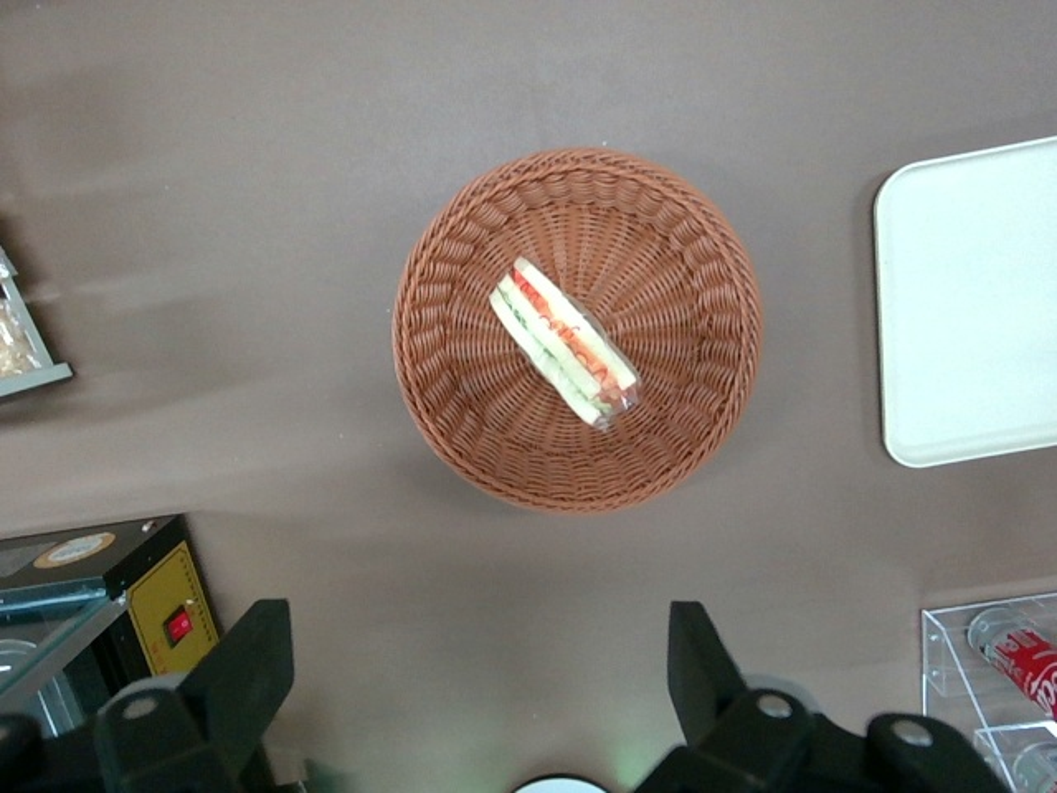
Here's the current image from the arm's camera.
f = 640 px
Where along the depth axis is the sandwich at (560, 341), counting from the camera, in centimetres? About 47 centimetres.
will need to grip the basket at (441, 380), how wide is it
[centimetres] About 29 centimetres.
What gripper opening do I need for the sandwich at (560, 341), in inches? About 2 inches.
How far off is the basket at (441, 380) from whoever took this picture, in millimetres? About 551 millimetres.
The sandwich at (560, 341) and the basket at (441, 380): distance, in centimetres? About 13 centimetres.
